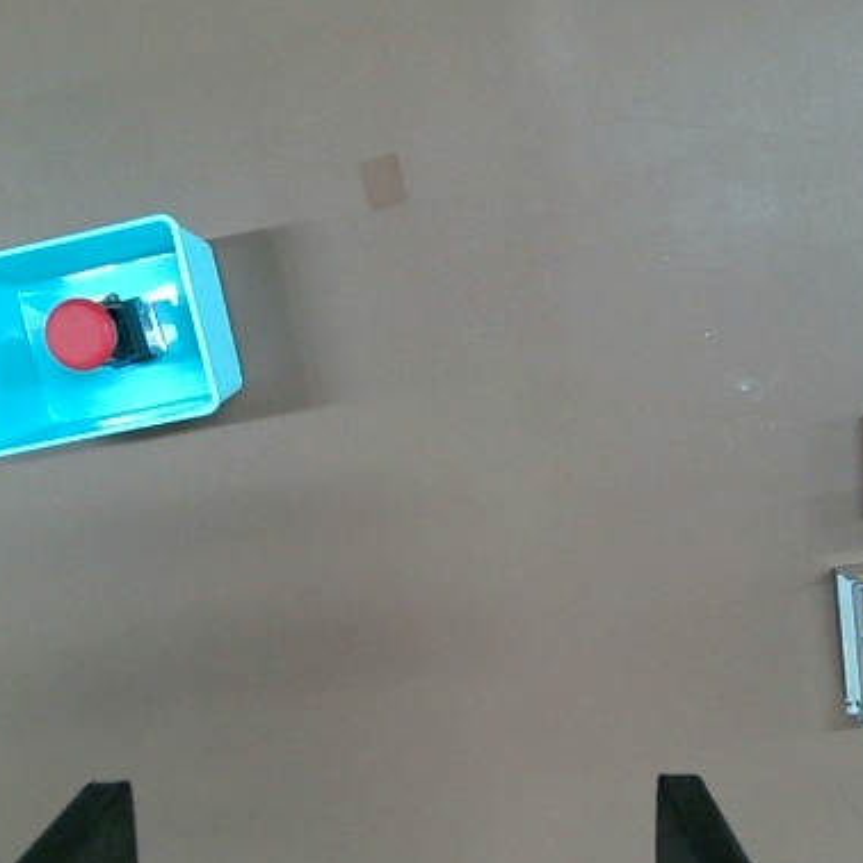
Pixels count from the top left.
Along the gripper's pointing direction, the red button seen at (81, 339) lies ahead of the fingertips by thirty-three centimetres.
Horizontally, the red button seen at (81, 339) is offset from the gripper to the left.
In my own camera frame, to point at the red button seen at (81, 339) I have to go up.
